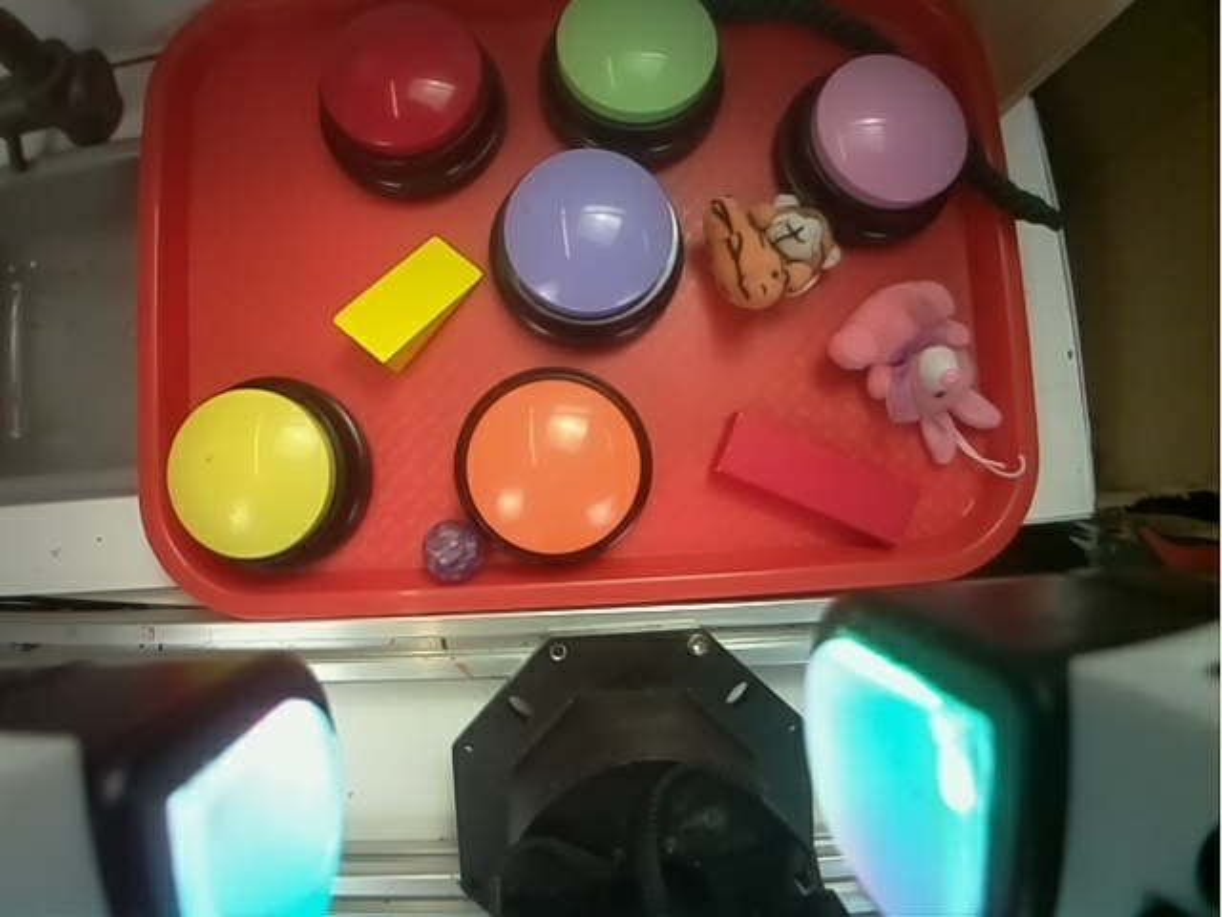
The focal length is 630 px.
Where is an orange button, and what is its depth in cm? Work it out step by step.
Location: (554, 463)
Edges: (455, 465), (650, 465)
Span in pixels = 650 - 455 = 195 px
Real span ≈ 8.1 cm
Depth = focal length * real span / span in pixels = 630 * 8.1 / 195 = 26.2 cm
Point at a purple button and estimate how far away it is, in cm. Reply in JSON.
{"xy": [587, 237], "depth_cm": 25.9}
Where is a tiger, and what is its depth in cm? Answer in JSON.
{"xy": [766, 251], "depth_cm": 26.7}
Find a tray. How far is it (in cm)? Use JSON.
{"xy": [247, 308], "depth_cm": 29.0}
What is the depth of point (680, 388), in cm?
29.2
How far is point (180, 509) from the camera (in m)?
0.255
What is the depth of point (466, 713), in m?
0.284
